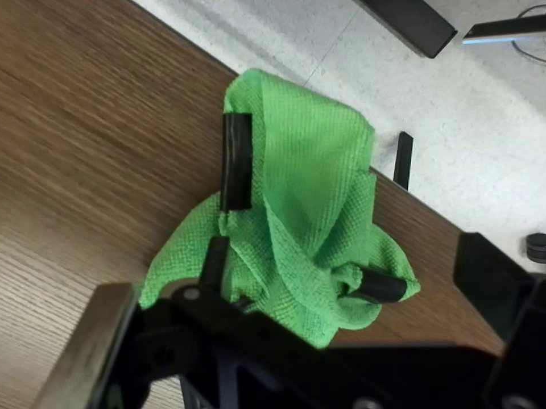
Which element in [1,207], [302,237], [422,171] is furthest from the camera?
[422,171]

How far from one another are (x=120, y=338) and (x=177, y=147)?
146 millimetres

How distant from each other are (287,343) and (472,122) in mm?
1028

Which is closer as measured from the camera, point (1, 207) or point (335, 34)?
point (1, 207)

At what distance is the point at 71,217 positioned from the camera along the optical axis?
0.766 ft

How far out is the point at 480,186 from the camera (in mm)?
1029

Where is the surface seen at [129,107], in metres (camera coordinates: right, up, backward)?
(-0.074, 0.050, -0.215)

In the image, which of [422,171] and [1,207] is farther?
[422,171]

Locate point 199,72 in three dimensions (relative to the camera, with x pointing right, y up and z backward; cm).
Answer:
(-3.7, 6.7, -21.1)

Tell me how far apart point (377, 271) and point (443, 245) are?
2.09 inches

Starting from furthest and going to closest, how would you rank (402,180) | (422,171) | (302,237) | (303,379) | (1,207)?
1. (422,171)
2. (402,180)
3. (1,207)
4. (302,237)
5. (303,379)

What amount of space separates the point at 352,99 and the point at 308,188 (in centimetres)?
79.9

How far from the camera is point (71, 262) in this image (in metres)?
0.243

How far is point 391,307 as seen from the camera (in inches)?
10.38

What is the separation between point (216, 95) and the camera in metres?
0.215

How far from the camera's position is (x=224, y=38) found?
90.2 centimetres

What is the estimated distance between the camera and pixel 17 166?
0.730 feet

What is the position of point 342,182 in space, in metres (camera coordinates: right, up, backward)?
(0.033, 0.011, -0.200)

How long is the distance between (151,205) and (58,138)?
0.058m

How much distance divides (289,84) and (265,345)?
145 mm

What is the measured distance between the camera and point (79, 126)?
217mm

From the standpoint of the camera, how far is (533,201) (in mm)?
1047
